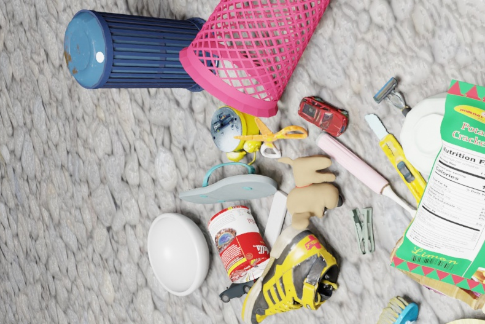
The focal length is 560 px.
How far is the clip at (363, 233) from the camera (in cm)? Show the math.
Edge pixels: (362, 208), (365, 254)
Physical size ≈ 7.3 cm
Apparent size = √((365 − 362)² + (254 − 208)²) = 46 px
Distance = focal length × physical size / apparent size = 560 × 7.3 / 46 = 88.9 cm
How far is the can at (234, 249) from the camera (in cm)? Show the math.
Edge pixels: (223, 209), (255, 279)
Physical size ≈ 14.2 cm
Apparent size = √((255 − 223)² + (279 − 209)²) = 77 px
Distance = focal length × physical size / apparent size = 560 × 14.2 / 77 = 103.3 cm
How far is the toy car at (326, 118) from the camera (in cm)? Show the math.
Edge pixels: (300, 103), (347, 127)
Physical size ≈ 8.5 cm
Apparent size = √((347 − 300)² + (127 − 103)²) = 53 px
Distance = focal length × physical size / apparent size = 560 × 8.5 / 53 = 89.8 cm
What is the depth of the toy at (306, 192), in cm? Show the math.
Edge pixels: (287, 157), (301, 230)
Physical size ≈ 12.1 cm
Apparent size = √((301 − 287)² + (230 − 157)²) = 74 px
Distance = focal length × physical size / apparent size = 560 × 12.1 / 74 = 91.6 cm
